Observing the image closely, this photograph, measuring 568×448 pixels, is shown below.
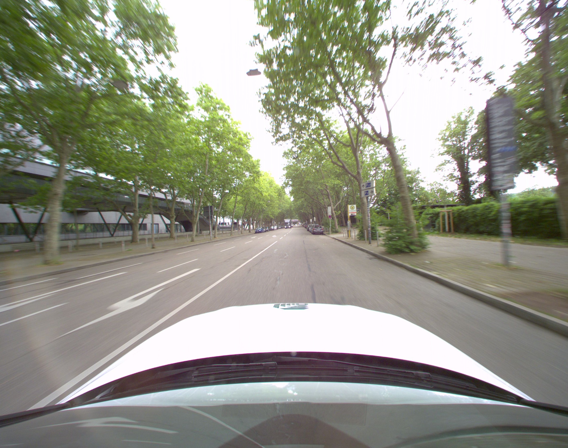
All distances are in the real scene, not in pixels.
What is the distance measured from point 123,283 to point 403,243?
36.5 ft

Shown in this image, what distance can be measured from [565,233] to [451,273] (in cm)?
867

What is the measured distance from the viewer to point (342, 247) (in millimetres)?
14537

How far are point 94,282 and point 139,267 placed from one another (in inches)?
105

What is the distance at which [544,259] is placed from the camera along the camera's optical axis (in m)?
6.91

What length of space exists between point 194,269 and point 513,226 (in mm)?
18709

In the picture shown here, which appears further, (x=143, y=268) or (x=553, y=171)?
(x=553, y=171)

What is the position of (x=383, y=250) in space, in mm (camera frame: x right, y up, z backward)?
(5018, -1458, -11170)

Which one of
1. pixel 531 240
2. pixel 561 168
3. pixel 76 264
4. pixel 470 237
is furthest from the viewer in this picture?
pixel 470 237

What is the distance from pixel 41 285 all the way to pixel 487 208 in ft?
78.4

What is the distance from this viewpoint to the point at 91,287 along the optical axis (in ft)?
20.7

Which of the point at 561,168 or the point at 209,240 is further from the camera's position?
the point at 209,240

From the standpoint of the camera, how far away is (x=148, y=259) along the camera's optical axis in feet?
43.8

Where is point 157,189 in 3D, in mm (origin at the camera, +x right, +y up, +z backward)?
(-21497, 5482, -35058)

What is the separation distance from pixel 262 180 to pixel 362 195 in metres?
35.2

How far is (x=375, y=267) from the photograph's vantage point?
24.9ft

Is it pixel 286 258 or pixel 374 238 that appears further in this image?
pixel 374 238

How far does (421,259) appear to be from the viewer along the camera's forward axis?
8181 millimetres

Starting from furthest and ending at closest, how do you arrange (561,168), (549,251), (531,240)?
(531,240) → (561,168) → (549,251)

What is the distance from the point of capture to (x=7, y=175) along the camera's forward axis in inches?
566

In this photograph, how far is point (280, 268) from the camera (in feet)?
24.6

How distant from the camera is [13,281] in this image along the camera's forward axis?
330 inches

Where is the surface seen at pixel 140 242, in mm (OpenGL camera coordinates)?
(-19936, -2634, -28778)
